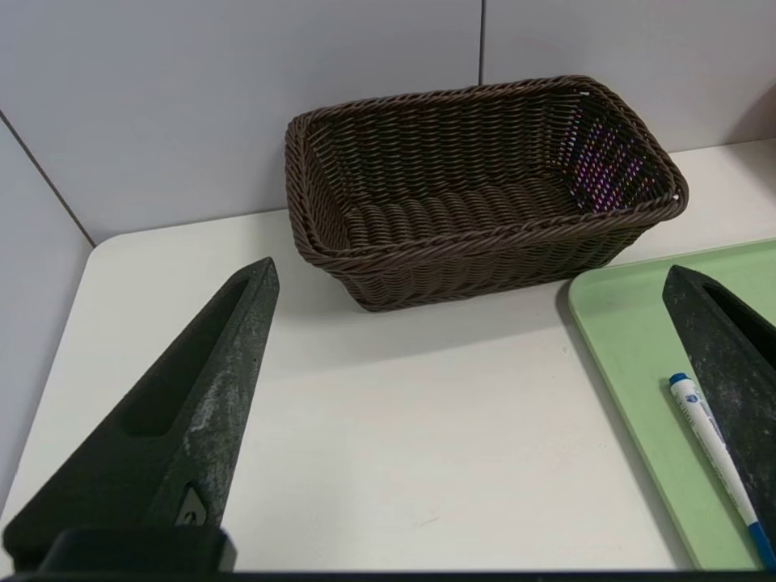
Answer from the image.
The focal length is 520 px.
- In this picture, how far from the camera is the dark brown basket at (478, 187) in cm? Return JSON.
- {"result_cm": 53.9}
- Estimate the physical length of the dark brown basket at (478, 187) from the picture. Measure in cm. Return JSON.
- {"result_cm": 29.9}
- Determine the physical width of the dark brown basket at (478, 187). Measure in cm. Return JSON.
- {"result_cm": 19.2}
